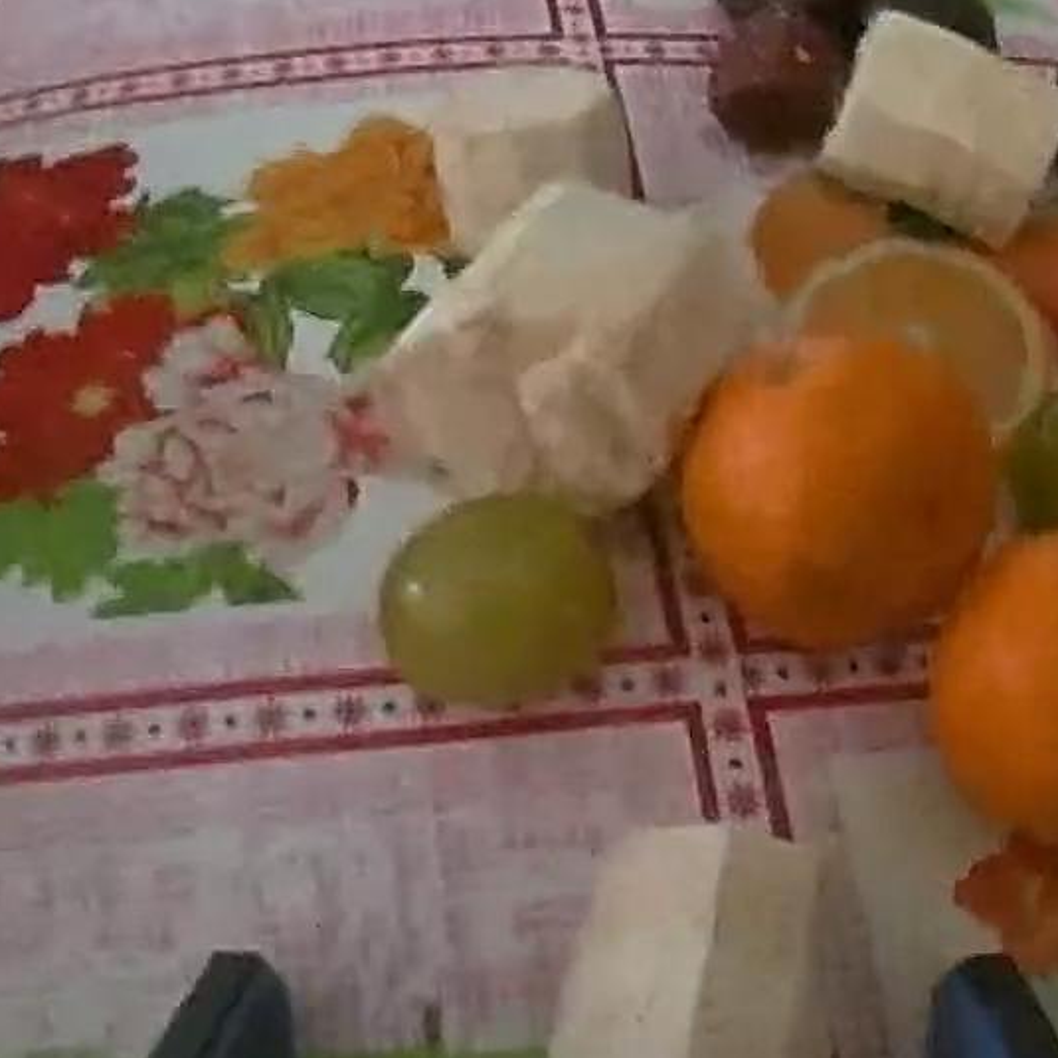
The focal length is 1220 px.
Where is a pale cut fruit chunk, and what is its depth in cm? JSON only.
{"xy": [701, 1001], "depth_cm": 10.1}
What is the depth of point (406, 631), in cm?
12.7
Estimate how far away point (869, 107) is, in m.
0.167
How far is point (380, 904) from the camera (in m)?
0.128
